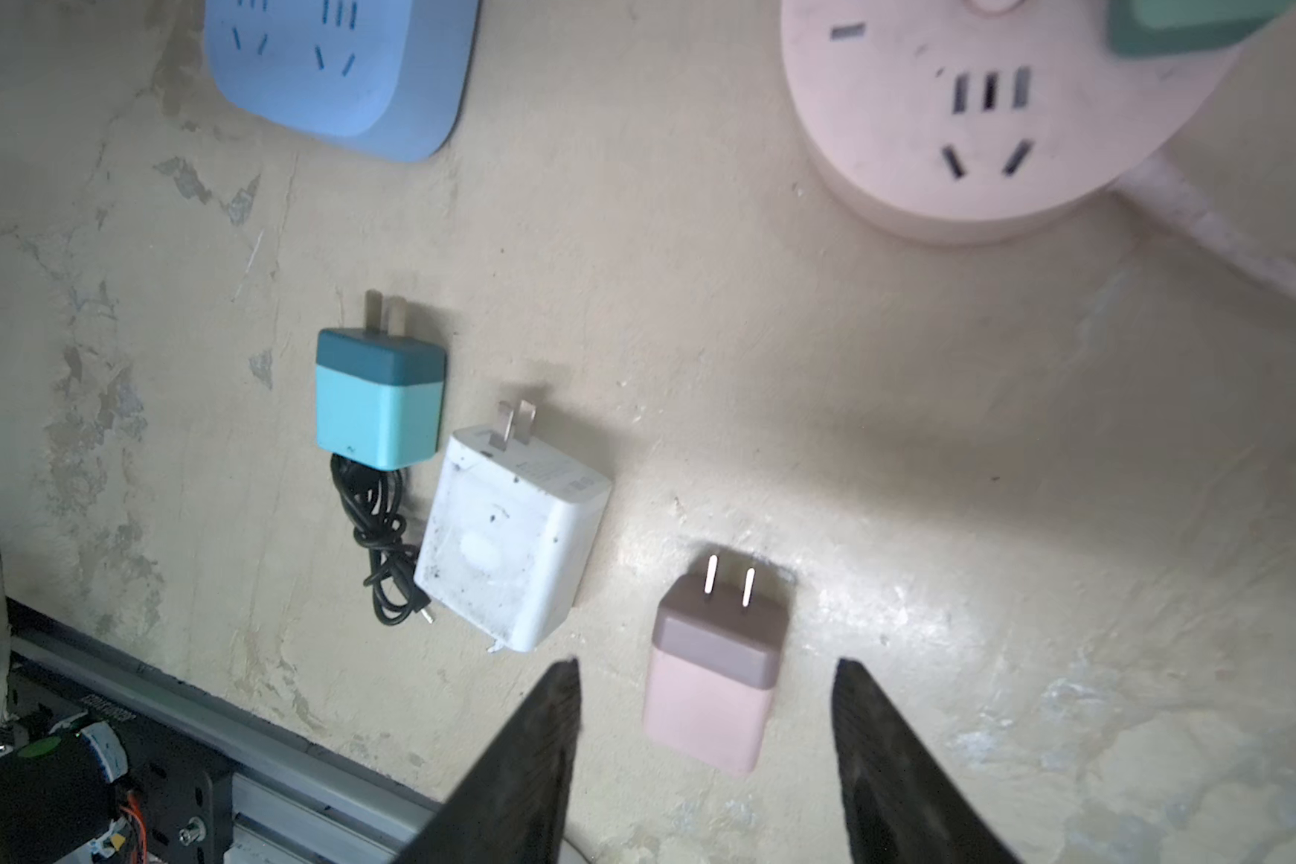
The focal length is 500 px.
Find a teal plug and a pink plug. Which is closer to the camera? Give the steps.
Teal plug: pixel (379, 397), depth ≈ 18.6 cm
Pink plug: pixel (714, 682), depth ≈ 15.9 cm
Depths: 15.9 < 18.6
Closer: pink plug
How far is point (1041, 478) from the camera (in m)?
0.151
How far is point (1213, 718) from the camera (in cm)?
14.4
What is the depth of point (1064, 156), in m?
0.114
